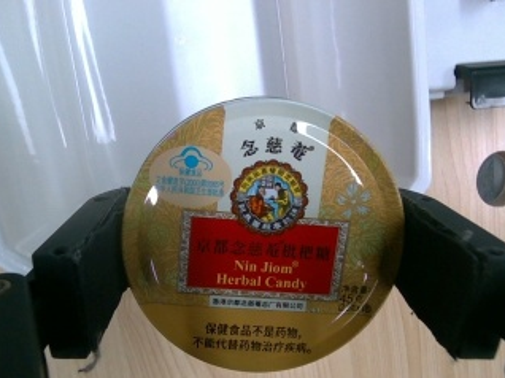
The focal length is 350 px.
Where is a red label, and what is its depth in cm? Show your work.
Location: (243, 259)
Endpoints: (188, 252), (340, 258)
Apparent size = √((340 − 188)² + (258 − 252)²) = 152 px
Real size ≈ 3.2 cm
Depth = focal length × real size / apparent size = 350 × 3.2 / 152 = 7.4 cm
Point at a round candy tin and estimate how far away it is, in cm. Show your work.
Location: (264, 221)
Endpoints: (123, 235), (402, 235)
Apparent size = 402 − 123 = 279 px
Real size ≈ 6.0 cm
Depth = focal length × real size / apparent size = 350 × 6.0 / 279 = 7.5 cm
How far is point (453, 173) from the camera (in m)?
0.295
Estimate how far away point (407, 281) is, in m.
0.082
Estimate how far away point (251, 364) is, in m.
0.077
